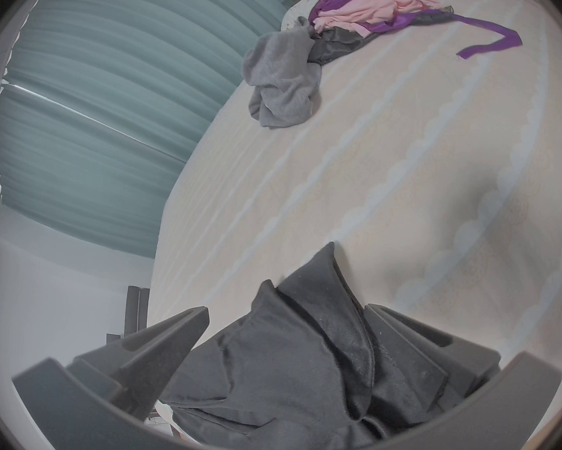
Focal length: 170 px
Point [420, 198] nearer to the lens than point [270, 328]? yes
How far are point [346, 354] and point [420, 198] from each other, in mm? 132 mm
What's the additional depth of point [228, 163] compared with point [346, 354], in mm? 312 mm
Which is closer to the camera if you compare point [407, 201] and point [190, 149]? point [407, 201]
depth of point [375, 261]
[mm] 124 mm
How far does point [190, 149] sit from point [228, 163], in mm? 1227 mm
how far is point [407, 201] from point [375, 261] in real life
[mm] 55 mm
